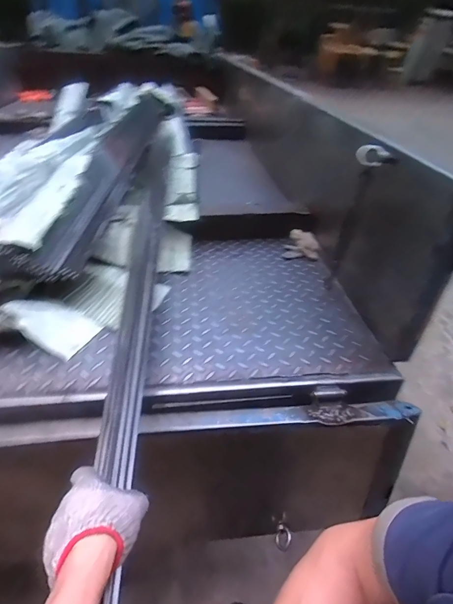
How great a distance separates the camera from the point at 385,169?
0.724 m

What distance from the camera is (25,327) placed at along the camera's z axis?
735 mm

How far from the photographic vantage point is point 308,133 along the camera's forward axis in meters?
1.120

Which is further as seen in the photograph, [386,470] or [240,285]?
[240,285]

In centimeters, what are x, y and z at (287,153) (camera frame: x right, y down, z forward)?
(21.5, -52.8, 126.7)

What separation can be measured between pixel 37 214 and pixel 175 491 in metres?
0.748

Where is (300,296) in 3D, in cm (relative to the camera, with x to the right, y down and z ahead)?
(19.8, -1.5, 95.0)

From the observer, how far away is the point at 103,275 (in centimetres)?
99.0

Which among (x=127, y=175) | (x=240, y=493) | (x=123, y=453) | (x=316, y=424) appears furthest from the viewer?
(x=127, y=175)

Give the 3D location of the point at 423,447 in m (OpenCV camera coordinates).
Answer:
(0.879, 0.648, 1.594)

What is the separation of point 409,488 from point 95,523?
1.569 metres

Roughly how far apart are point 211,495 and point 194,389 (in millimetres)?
350

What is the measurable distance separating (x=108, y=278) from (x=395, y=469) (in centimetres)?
84.6

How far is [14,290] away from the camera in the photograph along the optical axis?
77.9 centimetres

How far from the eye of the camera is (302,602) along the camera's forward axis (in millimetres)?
352

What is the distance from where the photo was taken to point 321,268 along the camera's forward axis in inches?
42.02

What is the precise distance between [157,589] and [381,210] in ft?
4.319

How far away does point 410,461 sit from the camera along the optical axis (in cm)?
154.8

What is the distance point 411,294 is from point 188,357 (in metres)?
0.473

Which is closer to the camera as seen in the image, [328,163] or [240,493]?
[240,493]

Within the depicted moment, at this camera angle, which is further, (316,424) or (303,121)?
(303,121)

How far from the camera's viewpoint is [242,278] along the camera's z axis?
40.02 inches

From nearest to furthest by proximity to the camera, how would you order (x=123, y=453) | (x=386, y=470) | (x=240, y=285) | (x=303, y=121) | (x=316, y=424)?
(x=123, y=453)
(x=316, y=424)
(x=386, y=470)
(x=240, y=285)
(x=303, y=121)
